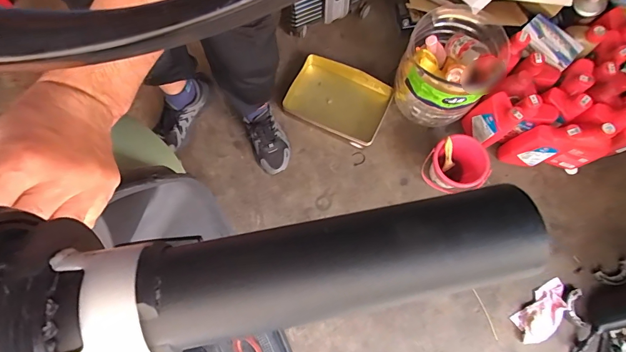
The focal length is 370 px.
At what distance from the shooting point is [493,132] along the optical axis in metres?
1.057

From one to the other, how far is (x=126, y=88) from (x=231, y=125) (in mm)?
955

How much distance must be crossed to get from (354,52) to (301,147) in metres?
0.397

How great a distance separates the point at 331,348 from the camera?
1.039 meters

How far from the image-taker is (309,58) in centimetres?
124.8

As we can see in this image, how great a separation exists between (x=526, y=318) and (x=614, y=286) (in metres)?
0.286

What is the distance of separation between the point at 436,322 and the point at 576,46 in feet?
2.873

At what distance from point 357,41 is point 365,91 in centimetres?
20.9

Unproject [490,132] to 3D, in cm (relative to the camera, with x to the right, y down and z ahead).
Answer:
(50.7, -12.4, 107.0)

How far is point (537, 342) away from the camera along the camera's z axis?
3.436 ft

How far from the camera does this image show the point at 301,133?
121.6 cm

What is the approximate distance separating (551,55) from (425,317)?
82.5 cm

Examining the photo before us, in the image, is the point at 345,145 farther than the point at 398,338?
Yes

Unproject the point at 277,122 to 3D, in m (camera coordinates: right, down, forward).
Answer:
(-0.113, -0.172, 1.200)

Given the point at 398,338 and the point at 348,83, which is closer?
the point at 398,338

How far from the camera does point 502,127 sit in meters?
1.020

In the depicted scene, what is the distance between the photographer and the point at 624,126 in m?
0.992

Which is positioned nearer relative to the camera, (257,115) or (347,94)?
(257,115)

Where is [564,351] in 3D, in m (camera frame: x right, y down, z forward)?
(0.702, 0.491, 1.043)

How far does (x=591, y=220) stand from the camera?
1.113m

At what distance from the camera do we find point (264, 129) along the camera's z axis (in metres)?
1.110
